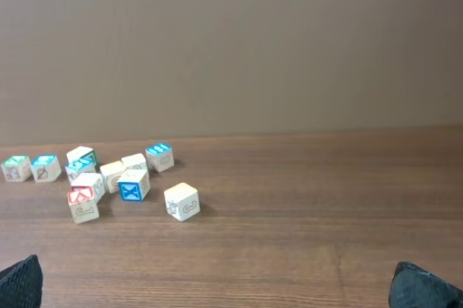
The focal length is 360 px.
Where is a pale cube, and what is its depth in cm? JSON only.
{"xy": [82, 199], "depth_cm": 43.7}
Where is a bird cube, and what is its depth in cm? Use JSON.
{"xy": [134, 182], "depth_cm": 46.4}
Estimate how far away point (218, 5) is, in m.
0.553
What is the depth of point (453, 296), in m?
0.072
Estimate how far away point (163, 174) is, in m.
0.530
